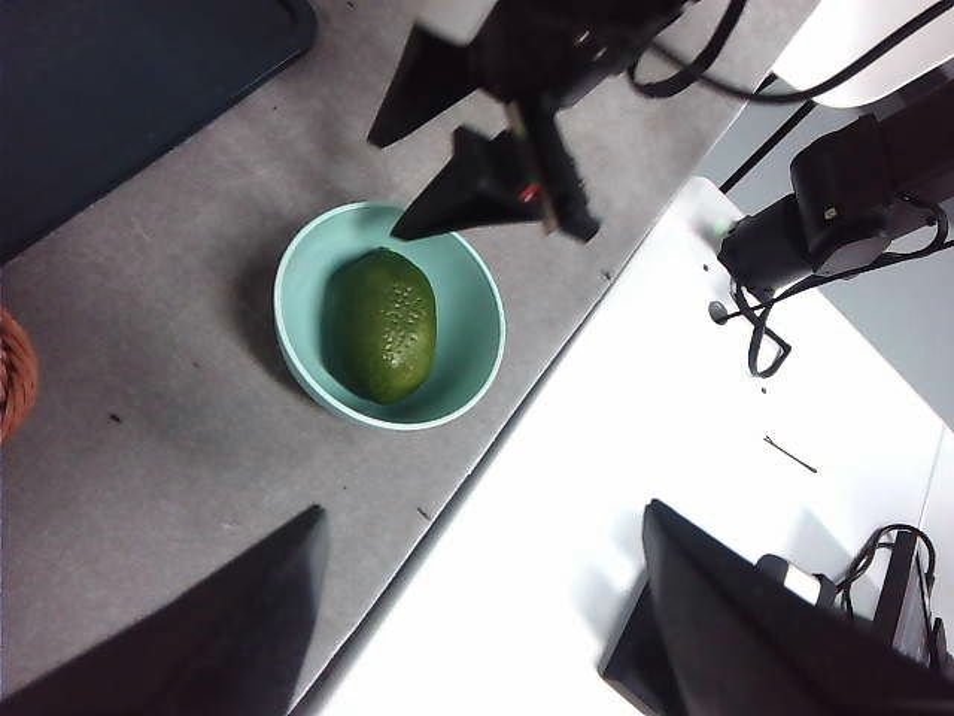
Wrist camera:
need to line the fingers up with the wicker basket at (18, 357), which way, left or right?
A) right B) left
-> B
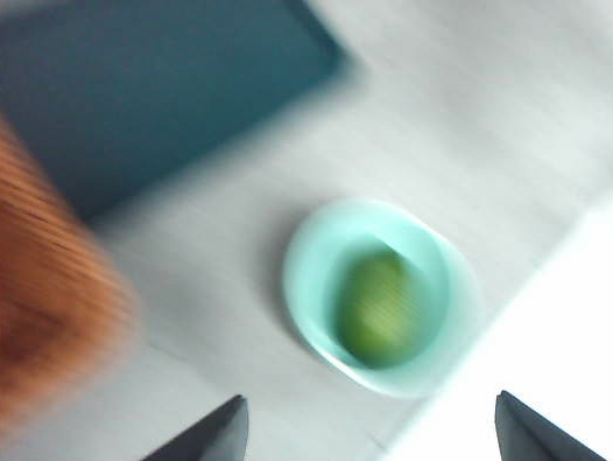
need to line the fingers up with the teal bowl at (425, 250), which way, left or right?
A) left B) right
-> B
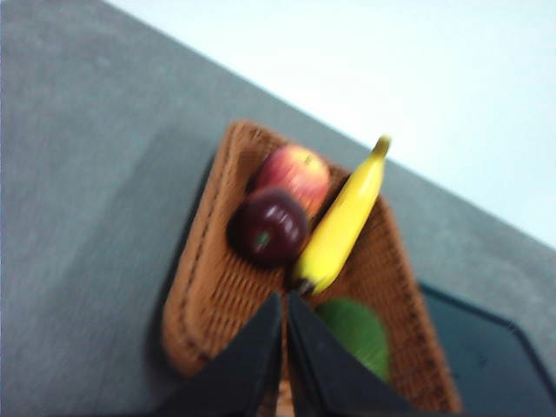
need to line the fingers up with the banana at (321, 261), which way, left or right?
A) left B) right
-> B
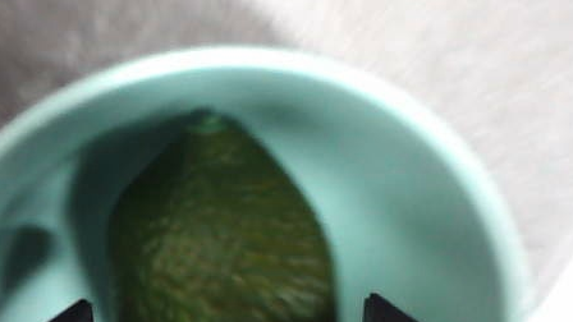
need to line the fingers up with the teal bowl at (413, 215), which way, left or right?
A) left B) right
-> B
